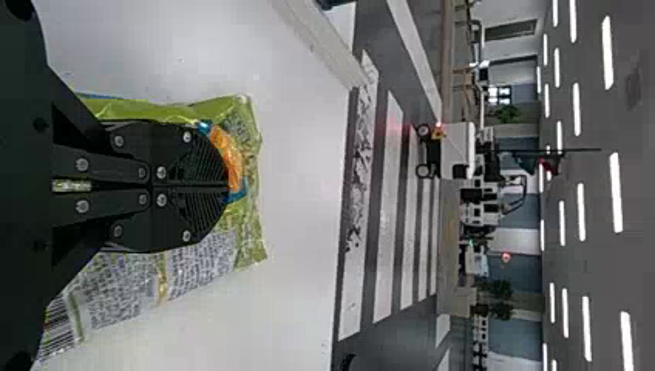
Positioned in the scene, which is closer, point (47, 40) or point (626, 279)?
point (47, 40)

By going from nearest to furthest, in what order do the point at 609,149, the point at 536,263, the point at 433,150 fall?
the point at 433,150 < the point at 609,149 < the point at 536,263

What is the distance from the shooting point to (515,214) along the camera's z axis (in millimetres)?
12636

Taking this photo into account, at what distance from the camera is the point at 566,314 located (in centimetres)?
850.6

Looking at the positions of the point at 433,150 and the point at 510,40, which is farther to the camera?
the point at 510,40

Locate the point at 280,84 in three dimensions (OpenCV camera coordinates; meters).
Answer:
(-0.066, -0.127, 0.425)

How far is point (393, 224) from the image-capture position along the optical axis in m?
3.522

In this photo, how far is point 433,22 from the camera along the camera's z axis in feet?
18.682

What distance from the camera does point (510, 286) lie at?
12264mm

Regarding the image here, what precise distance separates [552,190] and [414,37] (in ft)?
27.903

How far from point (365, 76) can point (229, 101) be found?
348mm

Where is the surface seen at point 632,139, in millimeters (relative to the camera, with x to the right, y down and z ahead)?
(4134, -609, 4587)

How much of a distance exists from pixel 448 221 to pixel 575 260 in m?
3.416

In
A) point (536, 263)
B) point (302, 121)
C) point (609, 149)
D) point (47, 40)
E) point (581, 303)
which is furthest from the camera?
point (536, 263)

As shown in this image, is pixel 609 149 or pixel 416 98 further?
pixel 609 149

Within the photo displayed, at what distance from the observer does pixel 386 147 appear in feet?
10.939

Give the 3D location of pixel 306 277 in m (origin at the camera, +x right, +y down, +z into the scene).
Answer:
(-0.037, 0.134, 0.481)

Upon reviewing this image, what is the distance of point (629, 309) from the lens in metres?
4.685

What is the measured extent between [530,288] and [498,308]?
134.9 cm

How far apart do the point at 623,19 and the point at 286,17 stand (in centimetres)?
681.9

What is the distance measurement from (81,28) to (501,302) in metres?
14.218

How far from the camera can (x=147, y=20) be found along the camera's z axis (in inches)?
10.39

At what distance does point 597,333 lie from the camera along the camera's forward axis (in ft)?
19.958
